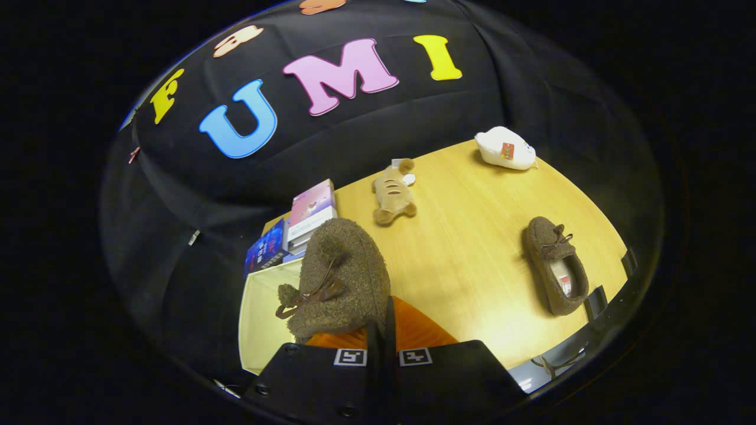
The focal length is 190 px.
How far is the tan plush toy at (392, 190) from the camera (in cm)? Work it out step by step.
True size ≈ 10.1 cm
Edge pixels: (374, 192), (409, 190)
Size in pixels = √((409 − 374)² + (192 − 190)²) = 35 px
Depth = focal length × true size / size in pixels = 190 × 10.1 / 35 = 54.8 cm
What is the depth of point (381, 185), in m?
0.56
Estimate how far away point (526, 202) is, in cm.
40.6
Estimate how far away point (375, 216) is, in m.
0.51
